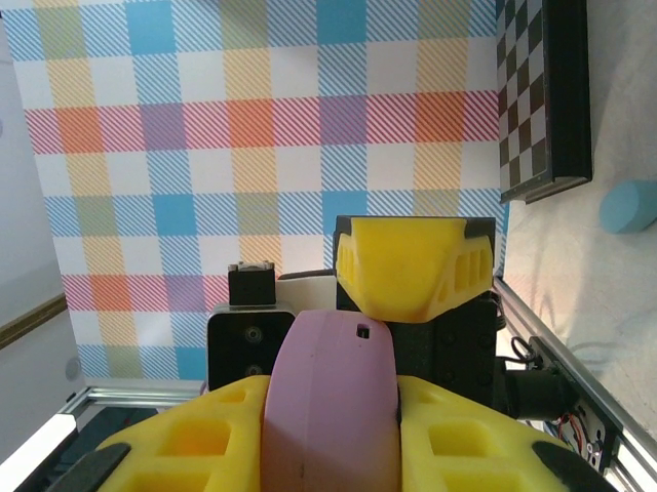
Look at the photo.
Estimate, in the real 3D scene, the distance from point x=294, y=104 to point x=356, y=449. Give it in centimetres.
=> 74.4 cm
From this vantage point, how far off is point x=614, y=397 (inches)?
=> 16.3 in
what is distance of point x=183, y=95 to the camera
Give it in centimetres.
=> 76.4 cm
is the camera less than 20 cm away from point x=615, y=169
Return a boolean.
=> false
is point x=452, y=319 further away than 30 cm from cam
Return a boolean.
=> false
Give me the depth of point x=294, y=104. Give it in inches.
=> 29.4 in
